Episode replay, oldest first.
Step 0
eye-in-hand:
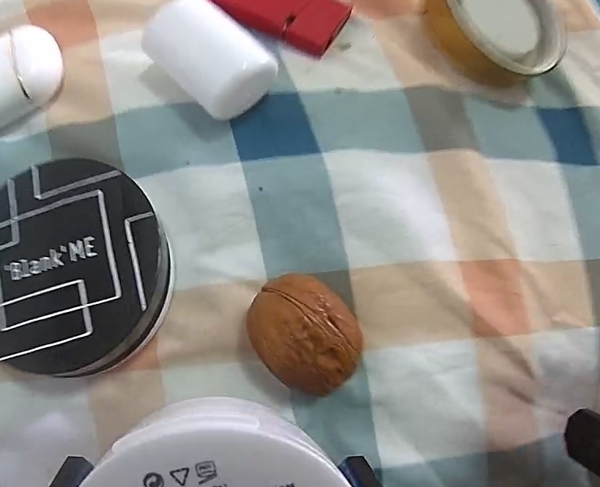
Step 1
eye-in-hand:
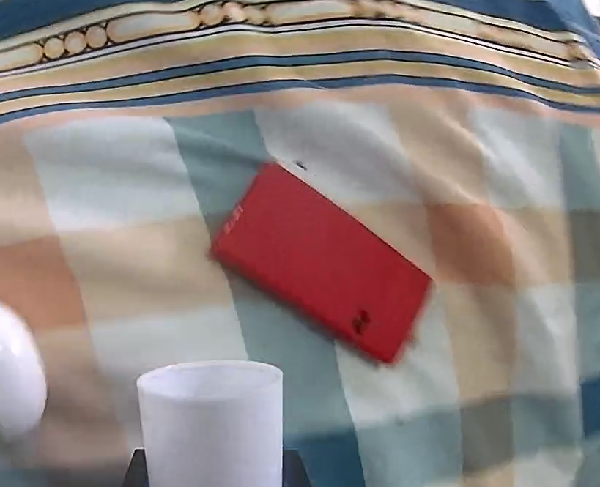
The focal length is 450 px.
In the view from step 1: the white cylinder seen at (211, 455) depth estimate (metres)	0.078
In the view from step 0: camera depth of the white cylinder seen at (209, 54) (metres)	0.162
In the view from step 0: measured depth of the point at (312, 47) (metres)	0.187
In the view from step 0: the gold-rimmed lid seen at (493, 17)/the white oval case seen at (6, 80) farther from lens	gold-rimmed lid
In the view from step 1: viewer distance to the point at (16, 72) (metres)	0.117
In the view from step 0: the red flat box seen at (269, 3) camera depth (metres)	0.188
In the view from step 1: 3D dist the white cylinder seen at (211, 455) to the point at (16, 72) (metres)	0.129
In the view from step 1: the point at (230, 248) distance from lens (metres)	0.128
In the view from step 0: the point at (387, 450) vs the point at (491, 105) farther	point at (491, 105)
